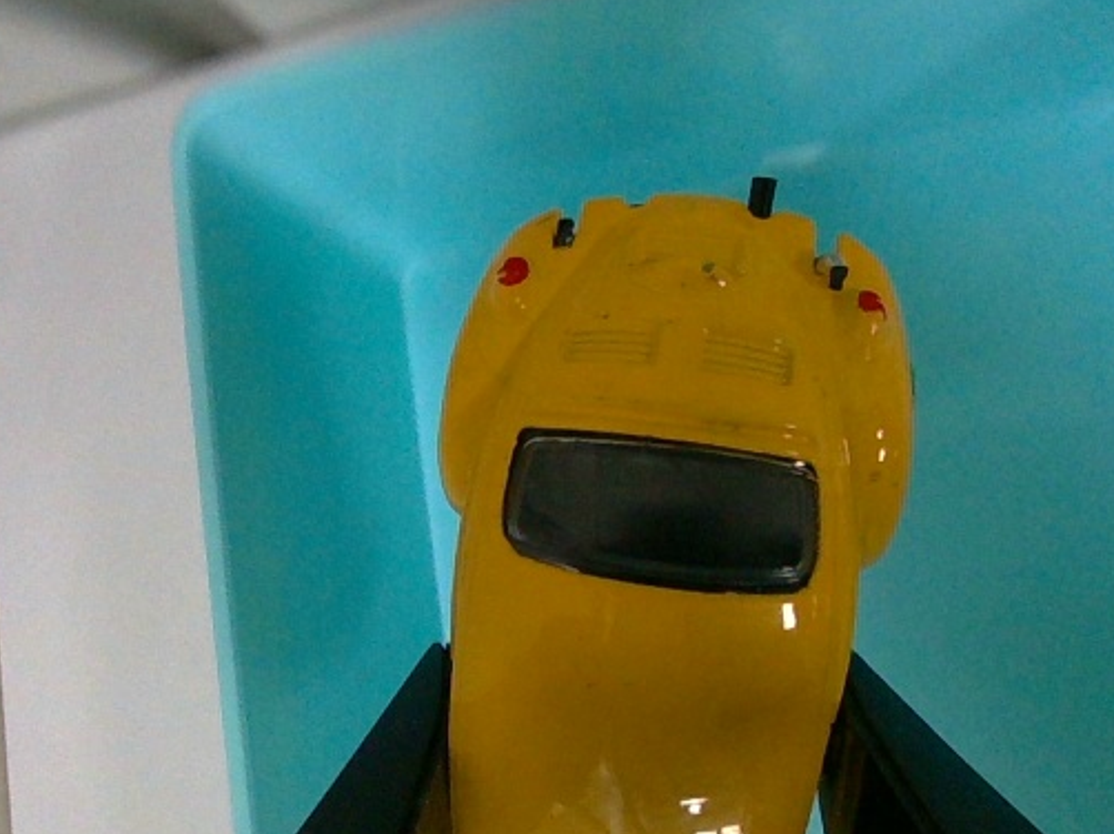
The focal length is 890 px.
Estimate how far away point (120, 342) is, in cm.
31.4
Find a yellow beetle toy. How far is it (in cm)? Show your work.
Position in the image: (653, 564)
Opposite edges: (456, 580), (857, 580)
Span in pixels = 857 - 456 = 401 px
Physical span: about 3.5 cm
Distance = focal length * physical span / span in pixels = 890 * 3.5 / 401 = 7.8 cm
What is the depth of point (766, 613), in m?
0.073
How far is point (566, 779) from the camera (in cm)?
7.9
